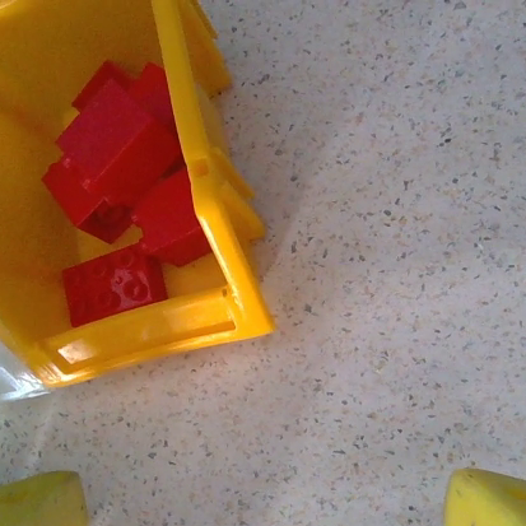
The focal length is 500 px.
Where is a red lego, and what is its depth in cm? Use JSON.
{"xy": [120, 280], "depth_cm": 24.9}
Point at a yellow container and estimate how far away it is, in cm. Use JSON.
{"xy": [18, 57], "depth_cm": 25.2}
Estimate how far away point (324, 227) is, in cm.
24.6
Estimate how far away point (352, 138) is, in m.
0.248
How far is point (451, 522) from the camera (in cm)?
9.2
